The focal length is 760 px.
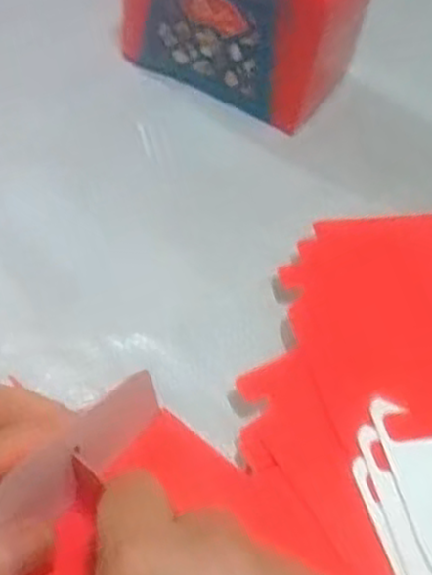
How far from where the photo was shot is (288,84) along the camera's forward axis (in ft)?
1.873

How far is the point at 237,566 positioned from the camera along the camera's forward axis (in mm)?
200

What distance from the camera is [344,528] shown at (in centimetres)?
39.1

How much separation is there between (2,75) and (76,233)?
171 millimetres

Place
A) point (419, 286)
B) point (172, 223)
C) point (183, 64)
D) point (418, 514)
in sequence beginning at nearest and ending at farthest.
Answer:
point (418, 514), point (419, 286), point (172, 223), point (183, 64)

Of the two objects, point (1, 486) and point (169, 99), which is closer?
point (1, 486)

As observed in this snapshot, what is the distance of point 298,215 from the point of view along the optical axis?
0.581 metres

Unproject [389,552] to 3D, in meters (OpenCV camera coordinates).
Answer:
(0.088, 0.135, 0.391)

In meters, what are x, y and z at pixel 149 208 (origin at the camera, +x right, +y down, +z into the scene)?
(-0.049, -0.057, 0.545)

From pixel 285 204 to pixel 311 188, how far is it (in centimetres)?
2.7

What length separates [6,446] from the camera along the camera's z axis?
0.813 feet

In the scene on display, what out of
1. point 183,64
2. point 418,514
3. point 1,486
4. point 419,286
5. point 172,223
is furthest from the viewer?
point 183,64

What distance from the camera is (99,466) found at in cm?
26.7

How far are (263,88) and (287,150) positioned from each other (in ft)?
0.170

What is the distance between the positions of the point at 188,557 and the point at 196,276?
0.330 meters

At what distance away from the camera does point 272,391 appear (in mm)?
439

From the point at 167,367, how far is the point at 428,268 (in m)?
0.179

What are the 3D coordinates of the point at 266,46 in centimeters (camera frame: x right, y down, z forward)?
(3.5, -17.3, 55.2)

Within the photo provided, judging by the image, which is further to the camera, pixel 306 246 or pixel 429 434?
pixel 306 246

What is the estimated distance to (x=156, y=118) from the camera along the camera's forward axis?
58.7cm

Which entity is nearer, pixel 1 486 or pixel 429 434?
pixel 1 486

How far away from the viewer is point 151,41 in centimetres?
59.3

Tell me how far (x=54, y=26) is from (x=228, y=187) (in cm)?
22.0
